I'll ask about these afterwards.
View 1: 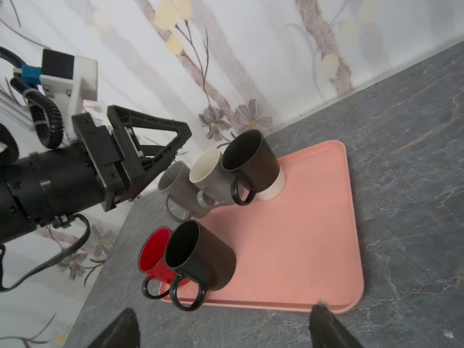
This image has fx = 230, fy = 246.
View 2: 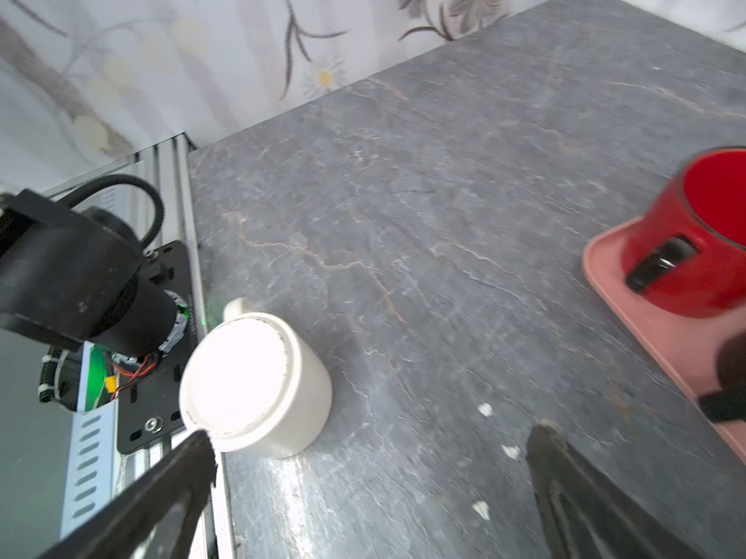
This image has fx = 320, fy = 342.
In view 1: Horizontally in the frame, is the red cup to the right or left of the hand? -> left
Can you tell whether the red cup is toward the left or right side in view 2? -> right
